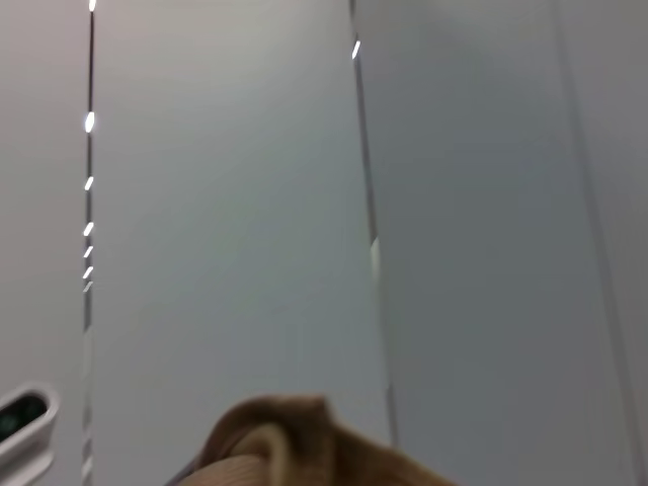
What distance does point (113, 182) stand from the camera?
771 mm

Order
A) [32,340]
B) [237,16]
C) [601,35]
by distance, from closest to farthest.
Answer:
[601,35] → [32,340] → [237,16]

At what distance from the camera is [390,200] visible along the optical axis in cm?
85.4

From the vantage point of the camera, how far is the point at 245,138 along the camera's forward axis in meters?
0.851

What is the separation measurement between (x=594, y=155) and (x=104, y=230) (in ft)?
1.821

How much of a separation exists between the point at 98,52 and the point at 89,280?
29.7cm

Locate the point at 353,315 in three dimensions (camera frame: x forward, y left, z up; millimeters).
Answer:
(868, -33, -101)

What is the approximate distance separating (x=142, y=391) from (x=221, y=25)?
0.505 meters

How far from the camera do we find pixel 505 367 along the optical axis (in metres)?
0.667

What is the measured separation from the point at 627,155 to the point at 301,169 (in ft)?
1.523

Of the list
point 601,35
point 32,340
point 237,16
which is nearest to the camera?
point 601,35

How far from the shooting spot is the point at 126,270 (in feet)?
2.482

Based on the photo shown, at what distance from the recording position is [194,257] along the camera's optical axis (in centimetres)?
79.2

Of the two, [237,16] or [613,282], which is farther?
[237,16]

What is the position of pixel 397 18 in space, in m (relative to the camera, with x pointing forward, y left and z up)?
(0.822, -0.088, 0.301)

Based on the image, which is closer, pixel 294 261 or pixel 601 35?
pixel 601 35

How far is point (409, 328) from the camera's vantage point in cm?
82.4

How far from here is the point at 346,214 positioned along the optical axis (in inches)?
35.12

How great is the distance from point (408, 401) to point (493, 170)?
34.6cm

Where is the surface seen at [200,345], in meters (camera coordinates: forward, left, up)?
(0.776, 0.164, -0.128)

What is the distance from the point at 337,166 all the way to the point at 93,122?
334mm

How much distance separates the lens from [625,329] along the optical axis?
1.743 feet

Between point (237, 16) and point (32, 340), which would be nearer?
point (32, 340)
